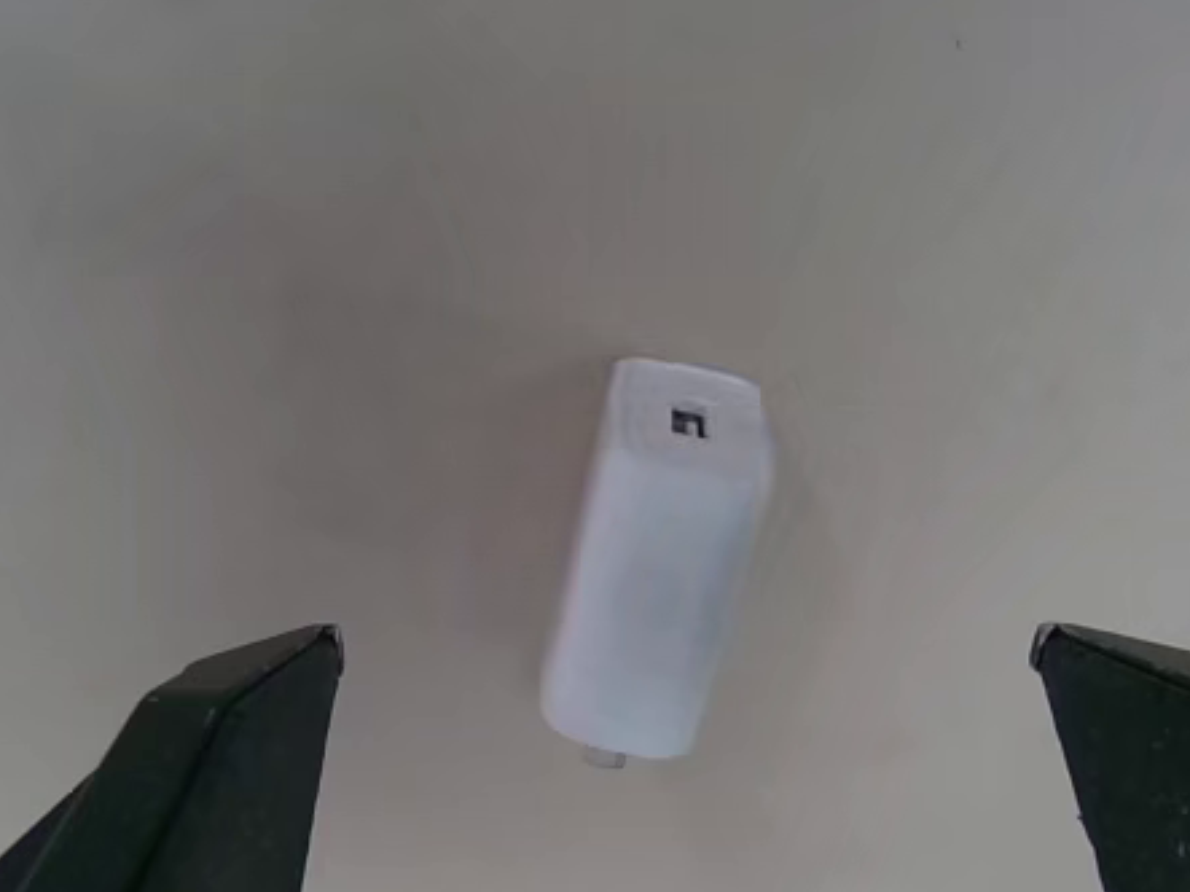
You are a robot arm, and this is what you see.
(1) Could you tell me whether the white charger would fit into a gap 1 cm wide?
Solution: No.
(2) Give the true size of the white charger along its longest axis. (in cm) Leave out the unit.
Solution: 5.7
